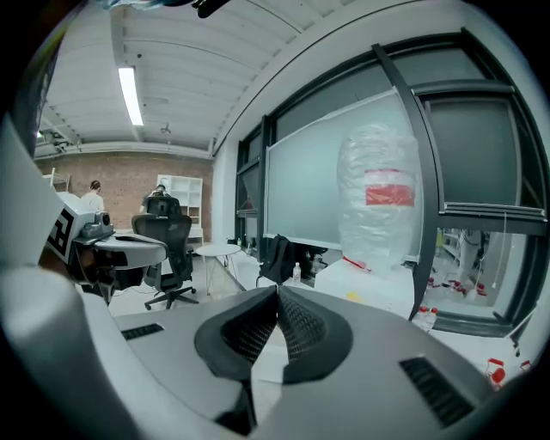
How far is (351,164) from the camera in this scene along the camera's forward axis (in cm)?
35.1

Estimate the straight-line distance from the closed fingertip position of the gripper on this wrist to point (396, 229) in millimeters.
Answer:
372

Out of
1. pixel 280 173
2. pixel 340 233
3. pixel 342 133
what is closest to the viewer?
pixel 340 233

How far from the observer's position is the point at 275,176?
1.729 m

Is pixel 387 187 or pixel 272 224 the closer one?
pixel 387 187

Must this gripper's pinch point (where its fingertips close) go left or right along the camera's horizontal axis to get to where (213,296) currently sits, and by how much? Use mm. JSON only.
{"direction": "left", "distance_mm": 851}

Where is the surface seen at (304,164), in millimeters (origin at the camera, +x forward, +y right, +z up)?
(1328, 285, 615)

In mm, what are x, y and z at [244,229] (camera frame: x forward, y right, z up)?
(2654, -711, -187)

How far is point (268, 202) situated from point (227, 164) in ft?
4.661

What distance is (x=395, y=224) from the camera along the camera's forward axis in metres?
0.279

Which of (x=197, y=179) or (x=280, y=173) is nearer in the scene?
(x=280, y=173)

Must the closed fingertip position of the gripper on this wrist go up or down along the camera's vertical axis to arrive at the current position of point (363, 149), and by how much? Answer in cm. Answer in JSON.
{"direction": "up", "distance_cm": 26.7}

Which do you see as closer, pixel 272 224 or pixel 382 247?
pixel 382 247

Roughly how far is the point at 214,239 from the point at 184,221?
6.944ft

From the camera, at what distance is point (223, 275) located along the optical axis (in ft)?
6.968

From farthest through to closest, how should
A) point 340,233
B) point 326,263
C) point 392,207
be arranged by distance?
point 326,263, point 340,233, point 392,207

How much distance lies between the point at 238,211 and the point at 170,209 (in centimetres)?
162.0

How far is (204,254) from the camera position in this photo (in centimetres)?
121.5

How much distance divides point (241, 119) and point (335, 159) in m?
1.872

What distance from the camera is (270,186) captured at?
1.830 meters

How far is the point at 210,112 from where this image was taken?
1860mm

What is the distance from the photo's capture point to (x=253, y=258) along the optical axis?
6.697 feet

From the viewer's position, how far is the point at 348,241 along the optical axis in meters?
0.370

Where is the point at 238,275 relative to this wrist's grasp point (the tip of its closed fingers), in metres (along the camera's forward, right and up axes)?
(1.688, -0.586, -0.756)

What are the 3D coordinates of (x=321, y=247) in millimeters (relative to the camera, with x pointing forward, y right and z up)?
(1290, 450, -280)

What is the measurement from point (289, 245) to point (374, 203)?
1.084 metres

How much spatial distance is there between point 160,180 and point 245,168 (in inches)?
84.81
